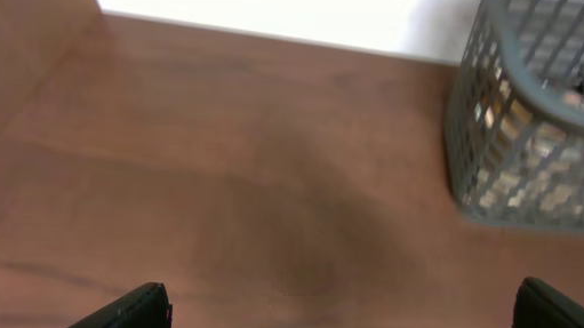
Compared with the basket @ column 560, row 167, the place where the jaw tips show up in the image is lower.
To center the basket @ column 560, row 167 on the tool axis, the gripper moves 25.9 centimetres to the right and 9.5 centimetres down.
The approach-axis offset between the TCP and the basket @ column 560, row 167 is 28.6 centimetres.
